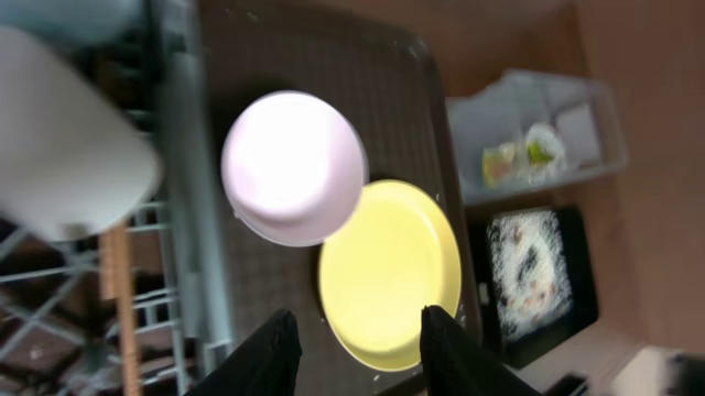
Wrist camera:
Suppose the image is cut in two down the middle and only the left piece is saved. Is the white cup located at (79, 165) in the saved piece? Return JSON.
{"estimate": "yes"}
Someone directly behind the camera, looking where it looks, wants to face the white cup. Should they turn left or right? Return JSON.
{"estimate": "left"}
